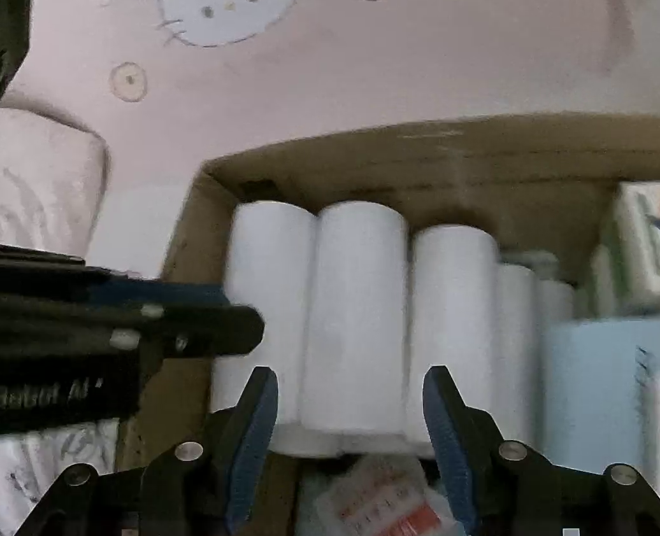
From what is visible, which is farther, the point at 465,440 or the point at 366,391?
the point at 366,391

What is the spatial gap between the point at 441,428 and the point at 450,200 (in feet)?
0.42

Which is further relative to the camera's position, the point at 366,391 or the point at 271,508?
the point at 271,508

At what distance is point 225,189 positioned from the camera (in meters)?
0.21

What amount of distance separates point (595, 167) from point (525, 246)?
67 millimetres

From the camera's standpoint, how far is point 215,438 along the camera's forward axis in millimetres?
86

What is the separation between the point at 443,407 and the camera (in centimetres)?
9.4

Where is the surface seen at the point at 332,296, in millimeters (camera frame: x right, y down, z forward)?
(1, 13, 176)

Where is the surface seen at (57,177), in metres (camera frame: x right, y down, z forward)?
(-0.322, -0.106, 0.372)

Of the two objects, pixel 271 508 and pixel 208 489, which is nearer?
pixel 208 489

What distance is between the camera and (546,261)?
0.21 metres

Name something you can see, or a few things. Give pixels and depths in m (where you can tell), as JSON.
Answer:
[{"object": "red-and-white pouch", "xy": [391, 519], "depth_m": 0.177}, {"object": "pale blue box", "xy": [601, 385]}, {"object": "open cardboard box", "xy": [474, 143]}, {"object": "folded pale pink cloth", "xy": [41, 175]}, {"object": "pink cartoon-print cloth", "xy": [410, 54]}]

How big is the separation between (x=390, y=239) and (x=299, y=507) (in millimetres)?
193

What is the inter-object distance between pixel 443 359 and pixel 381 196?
0.09 meters

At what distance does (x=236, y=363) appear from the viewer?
173 mm

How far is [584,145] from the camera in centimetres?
14.3

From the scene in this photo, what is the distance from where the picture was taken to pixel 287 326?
0.18m

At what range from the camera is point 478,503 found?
0.213ft
